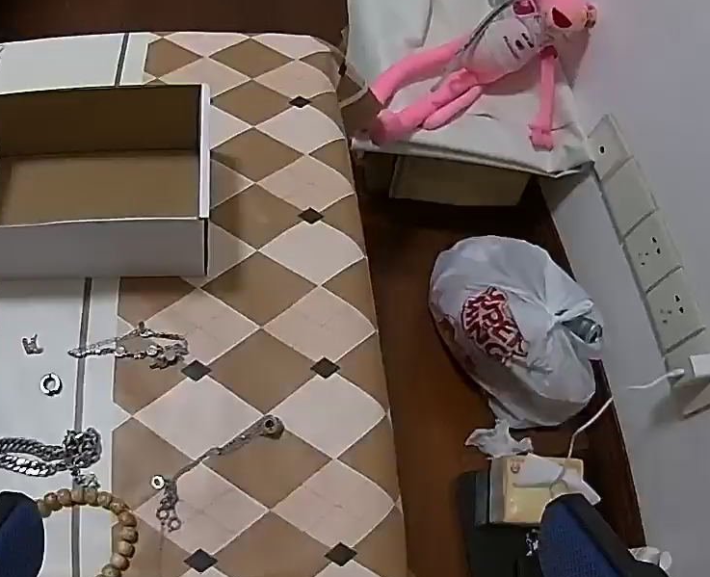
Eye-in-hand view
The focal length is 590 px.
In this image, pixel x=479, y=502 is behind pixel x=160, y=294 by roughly 40.7 cm.
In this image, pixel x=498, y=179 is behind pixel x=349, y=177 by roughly 46.6 cm.
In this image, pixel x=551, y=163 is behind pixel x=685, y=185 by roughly 21.7 cm.
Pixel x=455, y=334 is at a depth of 83.5 cm.
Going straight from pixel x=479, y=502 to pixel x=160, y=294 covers 59.5 cm.
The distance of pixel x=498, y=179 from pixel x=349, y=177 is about 53.1 cm.
